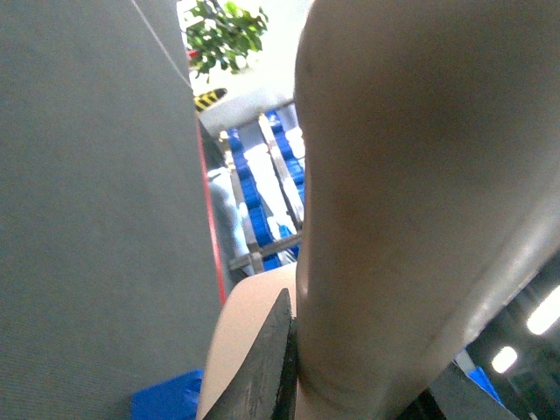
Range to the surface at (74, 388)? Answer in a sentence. The surface at (74, 388) sits 295 millimetres from the camera.
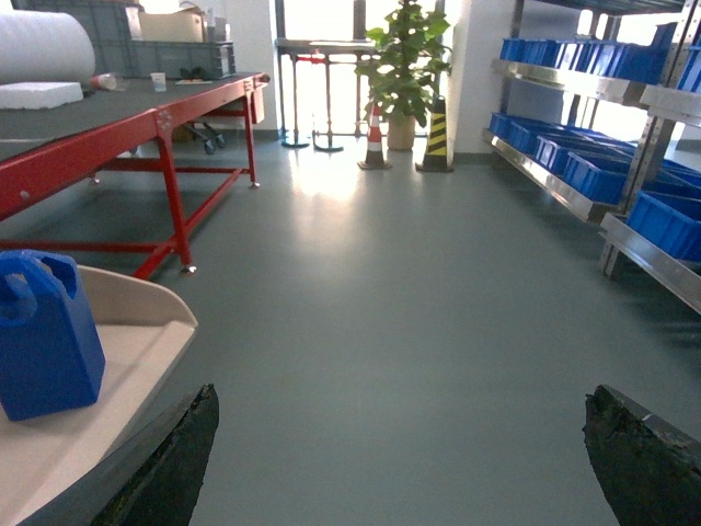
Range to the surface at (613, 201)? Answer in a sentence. The surface at (613, 201) sits 2130 millimetres from the camera.
